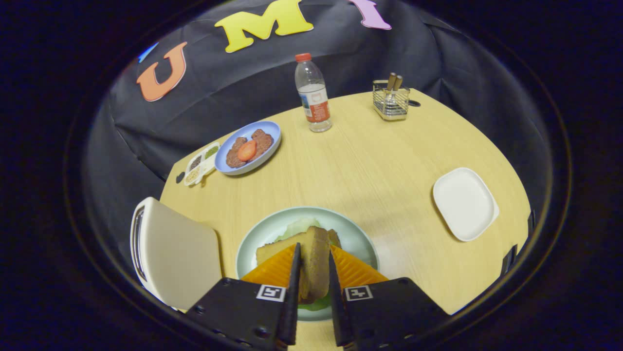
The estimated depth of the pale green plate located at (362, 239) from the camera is 18.8 centimeters.
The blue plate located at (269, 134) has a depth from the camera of 40.6 centimeters.
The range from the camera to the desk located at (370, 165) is 29.8 centimeters.
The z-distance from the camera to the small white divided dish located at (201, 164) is 39.8 centimeters.
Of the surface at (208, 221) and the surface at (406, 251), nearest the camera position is the surface at (406, 251).
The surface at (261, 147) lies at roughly 37.2 centimeters from the camera.
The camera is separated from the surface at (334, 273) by 8.7 centimeters.
